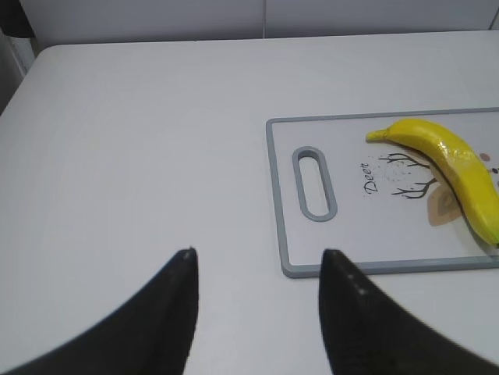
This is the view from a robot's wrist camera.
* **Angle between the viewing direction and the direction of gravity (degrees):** 40 deg
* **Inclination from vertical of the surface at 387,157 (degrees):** 89 deg
